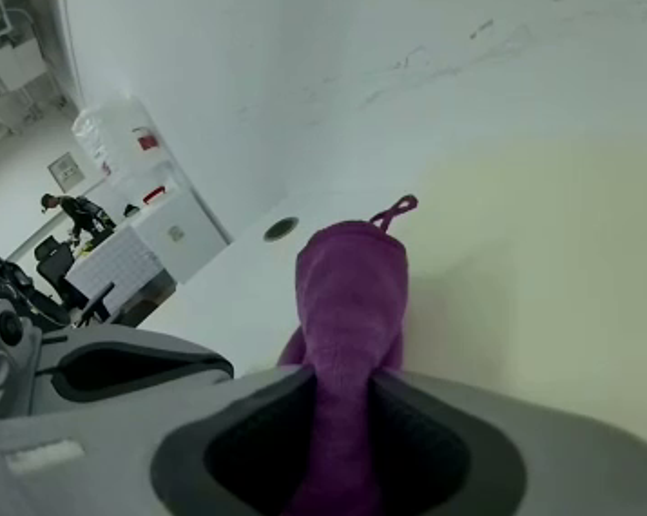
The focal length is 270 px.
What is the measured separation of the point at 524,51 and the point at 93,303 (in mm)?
1867

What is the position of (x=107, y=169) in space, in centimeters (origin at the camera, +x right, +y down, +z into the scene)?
(-93.6, -36.5, 97.6)

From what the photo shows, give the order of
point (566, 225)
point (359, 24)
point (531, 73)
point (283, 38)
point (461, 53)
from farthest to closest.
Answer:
1. point (283, 38)
2. point (359, 24)
3. point (461, 53)
4. point (531, 73)
5. point (566, 225)

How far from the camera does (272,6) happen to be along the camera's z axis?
0.285 metres

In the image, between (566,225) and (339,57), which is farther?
(339,57)

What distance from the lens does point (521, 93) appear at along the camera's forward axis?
19.1 cm

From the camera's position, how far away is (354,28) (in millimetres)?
248

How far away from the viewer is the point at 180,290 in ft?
1.568

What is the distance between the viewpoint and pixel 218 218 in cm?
115.7

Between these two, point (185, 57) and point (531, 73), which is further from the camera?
point (185, 57)

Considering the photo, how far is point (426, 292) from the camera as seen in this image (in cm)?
19.4

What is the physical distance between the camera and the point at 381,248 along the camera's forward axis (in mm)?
121

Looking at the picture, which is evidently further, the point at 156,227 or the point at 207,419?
the point at 156,227

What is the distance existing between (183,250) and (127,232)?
4.982 ft

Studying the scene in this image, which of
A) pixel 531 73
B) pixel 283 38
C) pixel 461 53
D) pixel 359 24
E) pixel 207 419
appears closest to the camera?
pixel 207 419

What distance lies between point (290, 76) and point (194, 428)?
43.5cm

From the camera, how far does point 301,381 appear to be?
95 millimetres

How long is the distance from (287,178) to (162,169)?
0.850 m

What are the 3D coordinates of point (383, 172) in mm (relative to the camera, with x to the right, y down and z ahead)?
(87, -123, 378)

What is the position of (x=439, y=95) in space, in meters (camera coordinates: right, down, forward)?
(0.123, -0.172, 0.247)

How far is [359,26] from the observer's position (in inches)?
9.56

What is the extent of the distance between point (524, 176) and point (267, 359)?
29.4 centimetres

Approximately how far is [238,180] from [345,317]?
0.723 meters
